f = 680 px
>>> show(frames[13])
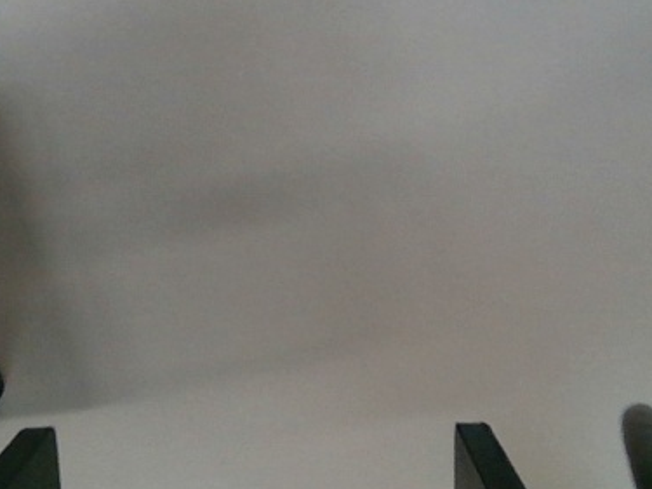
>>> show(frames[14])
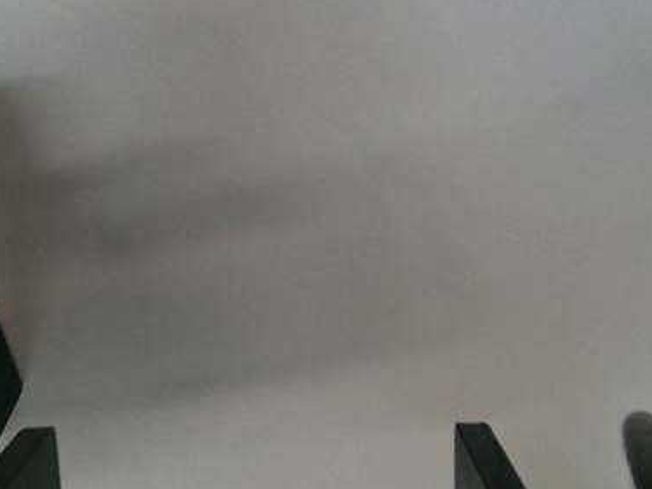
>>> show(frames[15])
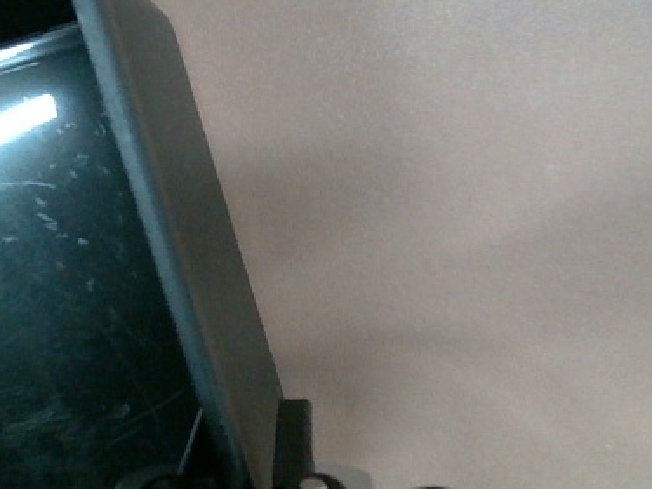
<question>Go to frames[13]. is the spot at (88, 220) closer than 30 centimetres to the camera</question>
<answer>no</answer>
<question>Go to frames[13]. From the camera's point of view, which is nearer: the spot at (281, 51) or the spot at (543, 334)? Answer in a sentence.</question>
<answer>That's the spot at (281, 51).</answer>
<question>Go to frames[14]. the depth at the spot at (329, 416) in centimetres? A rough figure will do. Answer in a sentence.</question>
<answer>I'd say 50 centimetres.</answer>
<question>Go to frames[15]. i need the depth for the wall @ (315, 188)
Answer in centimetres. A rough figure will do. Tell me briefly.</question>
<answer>21 centimetres, roughly.</answer>
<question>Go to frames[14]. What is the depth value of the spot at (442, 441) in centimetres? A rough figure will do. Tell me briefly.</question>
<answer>51 centimetres, roughly.</answer>
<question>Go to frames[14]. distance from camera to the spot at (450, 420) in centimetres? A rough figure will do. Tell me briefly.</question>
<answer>50 centimetres or so.</answer>
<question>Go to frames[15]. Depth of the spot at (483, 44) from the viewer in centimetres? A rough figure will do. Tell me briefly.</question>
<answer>About 20 centimetres from the camera.</answer>
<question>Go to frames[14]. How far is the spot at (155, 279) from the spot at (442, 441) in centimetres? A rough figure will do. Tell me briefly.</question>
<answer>~24 centimetres</answer>
